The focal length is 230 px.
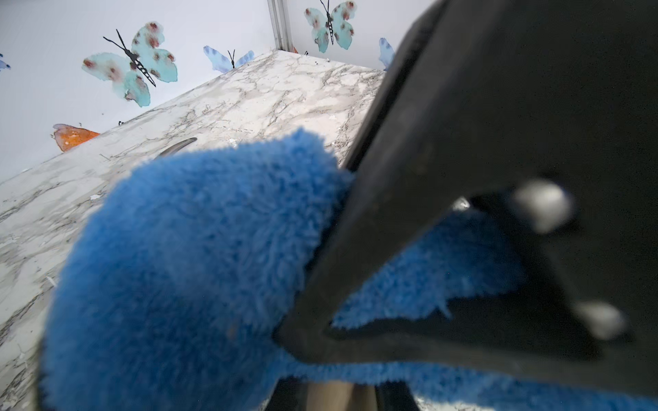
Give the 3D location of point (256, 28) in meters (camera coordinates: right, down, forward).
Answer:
(-0.198, -0.442, 0.602)

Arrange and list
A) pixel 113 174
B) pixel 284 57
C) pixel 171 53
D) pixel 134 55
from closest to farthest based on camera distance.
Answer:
pixel 113 174
pixel 134 55
pixel 171 53
pixel 284 57

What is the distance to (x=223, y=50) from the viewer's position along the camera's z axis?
0.552 m

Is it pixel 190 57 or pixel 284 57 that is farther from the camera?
pixel 284 57

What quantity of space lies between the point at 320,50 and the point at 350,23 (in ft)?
0.367

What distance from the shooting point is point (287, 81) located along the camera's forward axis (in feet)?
1.608

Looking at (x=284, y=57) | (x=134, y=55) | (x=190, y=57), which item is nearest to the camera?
(x=134, y=55)

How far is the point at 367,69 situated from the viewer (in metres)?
0.518

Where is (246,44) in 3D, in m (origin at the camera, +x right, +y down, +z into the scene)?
(-0.221, -0.398, 0.594)

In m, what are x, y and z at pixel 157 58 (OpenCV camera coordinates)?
(-0.341, -0.276, 0.449)

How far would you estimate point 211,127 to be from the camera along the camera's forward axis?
38.5cm

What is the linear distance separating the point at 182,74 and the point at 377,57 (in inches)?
17.63

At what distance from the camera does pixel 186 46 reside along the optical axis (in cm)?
48.4

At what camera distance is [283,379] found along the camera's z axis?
2.70 inches

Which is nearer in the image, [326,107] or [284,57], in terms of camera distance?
[326,107]

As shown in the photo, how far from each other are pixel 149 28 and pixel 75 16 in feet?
0.323

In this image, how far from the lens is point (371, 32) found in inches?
21.45

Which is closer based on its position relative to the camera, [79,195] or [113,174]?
[79,195]

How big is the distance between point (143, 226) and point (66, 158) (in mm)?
468

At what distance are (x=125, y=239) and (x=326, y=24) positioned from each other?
2.298 ft

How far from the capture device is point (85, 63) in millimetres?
374

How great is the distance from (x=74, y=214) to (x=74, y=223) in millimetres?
17

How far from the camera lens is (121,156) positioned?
13.52 inches
